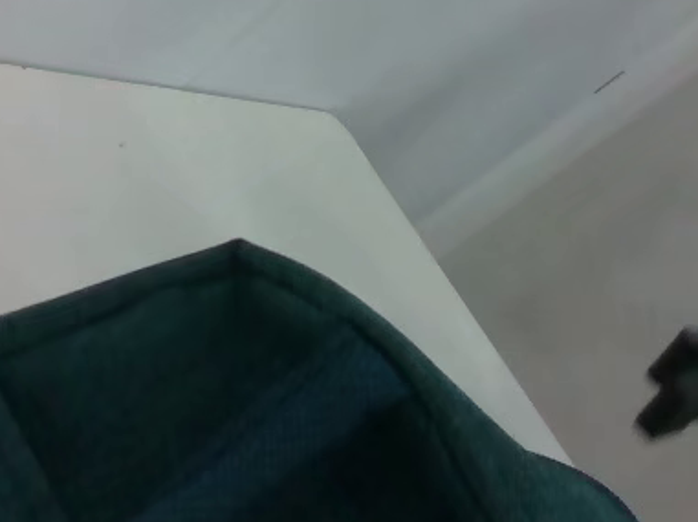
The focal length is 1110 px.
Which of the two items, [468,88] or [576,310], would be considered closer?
[468,88]

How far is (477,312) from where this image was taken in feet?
5.274

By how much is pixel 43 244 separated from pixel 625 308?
44.97 inches

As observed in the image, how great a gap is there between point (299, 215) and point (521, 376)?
92.3cm

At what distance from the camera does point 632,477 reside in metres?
1.535

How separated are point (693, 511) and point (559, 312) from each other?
30.7cm

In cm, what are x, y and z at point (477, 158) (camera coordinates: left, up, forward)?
(-14.3, 11.5, 124.7)

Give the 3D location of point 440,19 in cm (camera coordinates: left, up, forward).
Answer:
(-6.8, 17.9, 82.3)

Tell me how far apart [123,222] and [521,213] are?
3.492ft

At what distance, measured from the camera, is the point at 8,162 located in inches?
20.20

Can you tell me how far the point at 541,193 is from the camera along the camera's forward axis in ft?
5.087

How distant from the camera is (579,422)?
1562 millimetres

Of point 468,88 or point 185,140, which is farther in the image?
point 468,88

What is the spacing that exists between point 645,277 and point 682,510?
12.16 inches

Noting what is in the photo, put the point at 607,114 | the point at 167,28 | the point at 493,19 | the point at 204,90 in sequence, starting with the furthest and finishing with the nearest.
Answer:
1. the point at 607,114
2. the point at 493,19
3. the point at 204,90
4. the point at 167,28

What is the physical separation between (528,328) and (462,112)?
0.586 m

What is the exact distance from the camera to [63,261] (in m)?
0.504

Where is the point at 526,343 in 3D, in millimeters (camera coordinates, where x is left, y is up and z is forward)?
(-249, -115, 1584)

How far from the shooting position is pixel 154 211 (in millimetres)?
590

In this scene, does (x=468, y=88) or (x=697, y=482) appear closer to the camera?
(x=468, y=88)

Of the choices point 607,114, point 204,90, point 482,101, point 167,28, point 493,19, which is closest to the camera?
point 167,28

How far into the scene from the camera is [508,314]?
158.8cm

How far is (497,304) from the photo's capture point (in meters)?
1.592
